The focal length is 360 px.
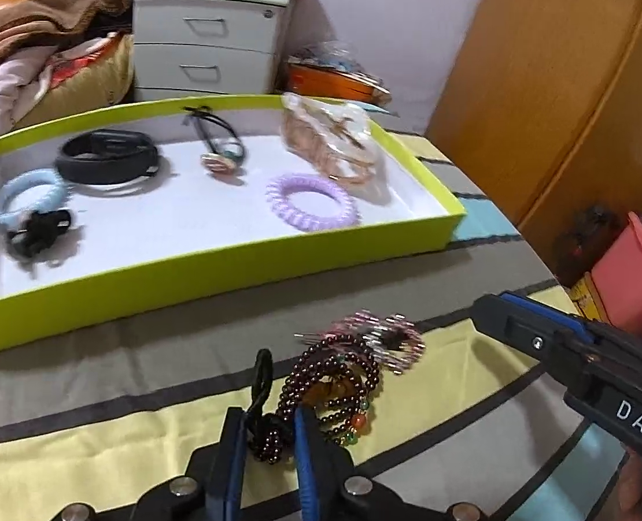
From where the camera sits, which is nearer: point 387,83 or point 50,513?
point 50,513

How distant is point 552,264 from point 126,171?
91.7cm

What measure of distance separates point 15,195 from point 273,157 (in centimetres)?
17.6

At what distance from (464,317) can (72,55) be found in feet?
3.224

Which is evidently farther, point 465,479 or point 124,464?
point 465,479

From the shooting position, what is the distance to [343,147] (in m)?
0.214

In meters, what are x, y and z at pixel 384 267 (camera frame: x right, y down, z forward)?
(0.036, 0.003, 0.200)

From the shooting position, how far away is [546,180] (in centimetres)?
64.0

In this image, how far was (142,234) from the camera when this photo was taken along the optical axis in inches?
6.43

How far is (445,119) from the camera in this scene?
3.965 feet

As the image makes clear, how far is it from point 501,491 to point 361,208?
18.2 centimetres

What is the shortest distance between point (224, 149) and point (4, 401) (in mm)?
206

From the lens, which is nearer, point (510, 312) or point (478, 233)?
point (510, 312)

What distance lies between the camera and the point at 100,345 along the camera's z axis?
4.74 inches

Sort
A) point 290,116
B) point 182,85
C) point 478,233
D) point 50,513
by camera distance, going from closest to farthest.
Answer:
point 50,513 → point 290,116 → point 478,233 → point 182,85

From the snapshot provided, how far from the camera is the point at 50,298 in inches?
3.92

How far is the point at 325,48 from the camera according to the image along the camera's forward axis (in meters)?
1.088

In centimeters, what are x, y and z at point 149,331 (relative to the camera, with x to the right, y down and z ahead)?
(-7.0, 2.8, 13.2)

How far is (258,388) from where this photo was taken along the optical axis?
0.406 feet

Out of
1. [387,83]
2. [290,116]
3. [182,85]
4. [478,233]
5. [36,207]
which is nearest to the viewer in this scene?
[36,207]

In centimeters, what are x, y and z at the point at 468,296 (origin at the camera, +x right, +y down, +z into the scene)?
(9.2, 1.9, 20.8)

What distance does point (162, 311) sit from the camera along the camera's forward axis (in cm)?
14.1

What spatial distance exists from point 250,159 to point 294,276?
0.351 feet
